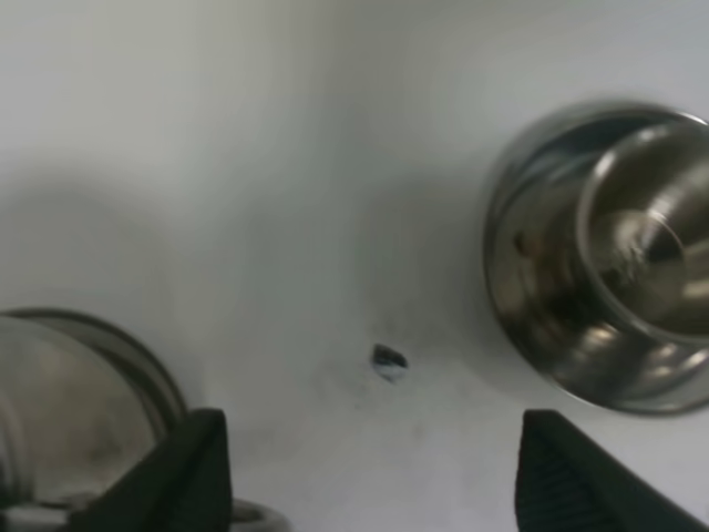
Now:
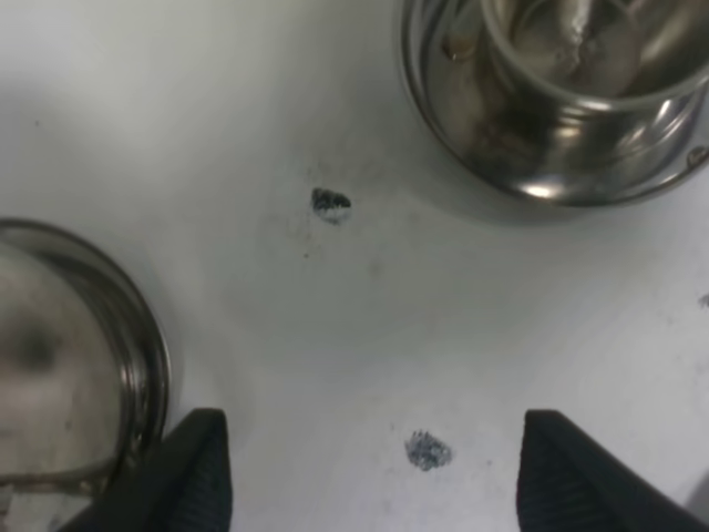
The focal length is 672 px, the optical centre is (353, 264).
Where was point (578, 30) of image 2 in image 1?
[639, 252]
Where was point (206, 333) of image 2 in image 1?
[247, 466]
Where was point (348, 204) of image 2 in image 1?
[405, 365]
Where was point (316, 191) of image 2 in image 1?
[377, 346]
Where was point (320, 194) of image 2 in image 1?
[381, 350]
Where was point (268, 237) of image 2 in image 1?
[324, 382]
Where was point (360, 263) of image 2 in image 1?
[407, 423]
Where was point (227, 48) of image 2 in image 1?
[316, 200]
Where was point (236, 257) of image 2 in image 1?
[290, 396]
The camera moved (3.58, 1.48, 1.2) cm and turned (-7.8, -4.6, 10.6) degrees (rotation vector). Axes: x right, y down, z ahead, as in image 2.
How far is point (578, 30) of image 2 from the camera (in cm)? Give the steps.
In image 1: (639, 252)
Lens distortion: small
Corrected for the turn = (639, 252) rotated by (7.8, 4.6, -10.6) degrees = (694, 97)
Shift in x = 694 - 578 = 116 px
Pixels from centre = 694 - 353 = 341 px
Depth = (focal length * move right - pixels from centre * move ahead) / shift = (672 * 3.58 - 341 * 1.2) / 116 = (2405.76 - 409.2) / 116 = 1996.56 / 116 = 17.2 cm
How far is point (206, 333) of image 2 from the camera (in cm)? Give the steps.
In image 1: (247, 466)
Lens distortion: small
Corrected for the turn = (247, 466) rotated by (7.8, 4.6, -10.6) degrees = (333, 379)
Shift in x = 333 - 206 = 127 px
Pixels from centre = 333 - 353 = -20 px
Depth = (focal length * move right - pixels from centre * move ahead) / shift = (672 * 3.58 - (-20) * 1.2) / 127 = (2405.76 - (-24)) / 127 = 2429.76 / 127 = 19.1 cm
